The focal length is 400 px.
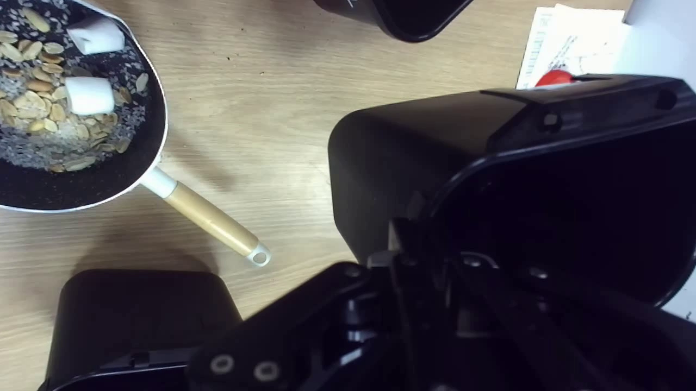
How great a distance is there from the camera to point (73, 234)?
39.9 centimetres

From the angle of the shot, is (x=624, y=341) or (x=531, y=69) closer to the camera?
(x=624, y=341)

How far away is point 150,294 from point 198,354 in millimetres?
375

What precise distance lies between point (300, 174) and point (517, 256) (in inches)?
11.38

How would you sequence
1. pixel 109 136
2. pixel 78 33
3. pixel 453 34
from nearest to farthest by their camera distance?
pixel 78 33 → pixel 109 136 → pixel 453 34

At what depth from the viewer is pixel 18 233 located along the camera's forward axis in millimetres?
374

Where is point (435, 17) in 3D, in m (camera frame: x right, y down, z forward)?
(0.068, -0.139, 0.306)

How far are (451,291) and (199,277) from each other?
41.5cm

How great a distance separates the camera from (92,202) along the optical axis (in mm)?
328

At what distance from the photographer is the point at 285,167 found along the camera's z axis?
0.48 meters

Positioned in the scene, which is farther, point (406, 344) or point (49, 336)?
point (49, 336)

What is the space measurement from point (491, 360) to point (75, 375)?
1.064ft

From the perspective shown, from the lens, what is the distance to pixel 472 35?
0.53 meters

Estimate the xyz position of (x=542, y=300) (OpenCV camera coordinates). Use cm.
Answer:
(5.5, 2.9, 11.3)

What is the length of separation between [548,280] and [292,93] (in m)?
0.38

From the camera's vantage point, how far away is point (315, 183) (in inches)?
20.37

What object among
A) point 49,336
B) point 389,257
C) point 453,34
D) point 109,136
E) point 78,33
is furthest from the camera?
point 453,34

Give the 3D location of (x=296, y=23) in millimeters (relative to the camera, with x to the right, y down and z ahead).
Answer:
(-54, -180, 413)

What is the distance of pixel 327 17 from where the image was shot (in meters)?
0.42

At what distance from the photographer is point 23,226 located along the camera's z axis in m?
0.37

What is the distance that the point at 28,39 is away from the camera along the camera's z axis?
316mm

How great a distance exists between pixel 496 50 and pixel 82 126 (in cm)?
50.9

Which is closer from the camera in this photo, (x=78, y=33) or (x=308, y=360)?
(x=308, y=360)
